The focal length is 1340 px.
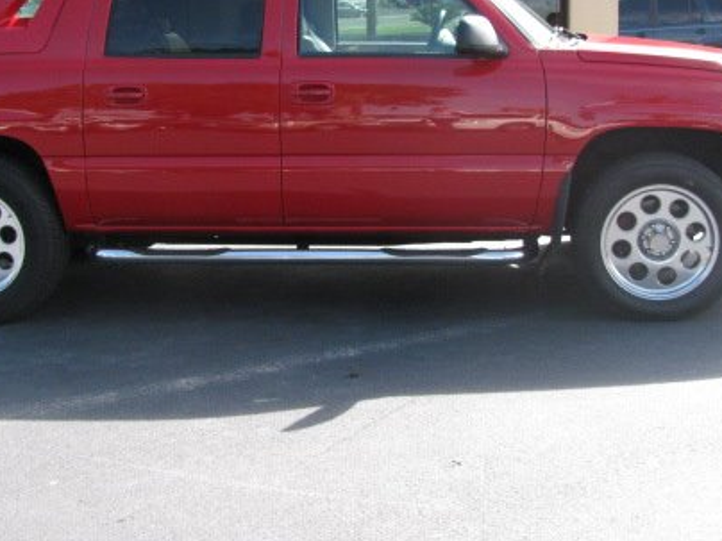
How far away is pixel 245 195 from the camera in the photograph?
6.39 m

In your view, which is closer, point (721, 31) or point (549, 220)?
point (549, 220)

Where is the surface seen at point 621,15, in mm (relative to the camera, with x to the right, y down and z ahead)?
(4686, -4612, 24311)

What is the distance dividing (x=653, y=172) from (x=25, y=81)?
3.02 m

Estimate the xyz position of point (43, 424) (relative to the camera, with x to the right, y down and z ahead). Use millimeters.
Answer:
(-1220, 592, 5122)

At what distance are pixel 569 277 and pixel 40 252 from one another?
2.97 meters

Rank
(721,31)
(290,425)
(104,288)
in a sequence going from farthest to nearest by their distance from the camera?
(721,31)
(104,288)
(290,425)

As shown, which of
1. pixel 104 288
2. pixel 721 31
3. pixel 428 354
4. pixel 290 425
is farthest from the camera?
pixel 721 31

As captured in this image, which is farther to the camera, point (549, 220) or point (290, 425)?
point (549, 220)

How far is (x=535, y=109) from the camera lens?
6.26 meters

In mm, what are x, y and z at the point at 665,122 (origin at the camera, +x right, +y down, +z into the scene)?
(1416, -691, 6297)

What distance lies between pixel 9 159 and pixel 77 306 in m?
0.93

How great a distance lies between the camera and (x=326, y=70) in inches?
247

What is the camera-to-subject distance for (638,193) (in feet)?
21.2

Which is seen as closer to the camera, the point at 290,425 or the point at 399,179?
the point at 290,425

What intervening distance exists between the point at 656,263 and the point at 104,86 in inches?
110

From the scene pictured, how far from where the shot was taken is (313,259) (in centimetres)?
636

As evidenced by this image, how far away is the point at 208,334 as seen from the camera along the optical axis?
21.2ft

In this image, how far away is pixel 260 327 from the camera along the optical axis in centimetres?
658

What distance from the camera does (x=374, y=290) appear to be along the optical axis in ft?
24.1

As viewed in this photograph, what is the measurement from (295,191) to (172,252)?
71cm

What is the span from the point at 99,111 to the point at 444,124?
1642 millimetres

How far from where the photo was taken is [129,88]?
6.32m
